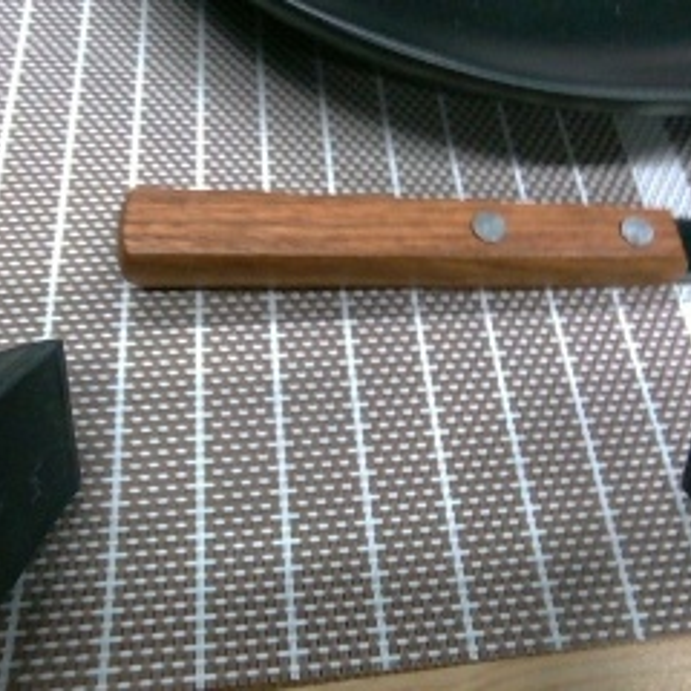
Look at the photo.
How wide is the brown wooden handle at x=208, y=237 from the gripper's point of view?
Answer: I'd put it at 0.015m.
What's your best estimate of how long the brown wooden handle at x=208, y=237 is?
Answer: 0.097m, roughly.
